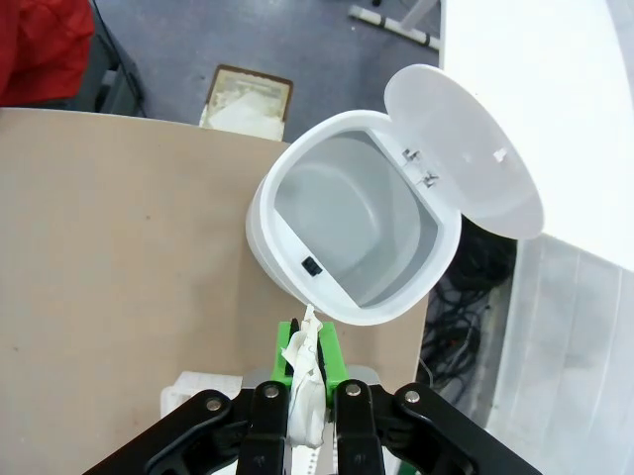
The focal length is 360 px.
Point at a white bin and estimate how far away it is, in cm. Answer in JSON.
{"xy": [367, 197], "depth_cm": 32.9}
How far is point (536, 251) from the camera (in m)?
1.301
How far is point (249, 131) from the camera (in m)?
1.039
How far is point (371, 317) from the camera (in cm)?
22.7
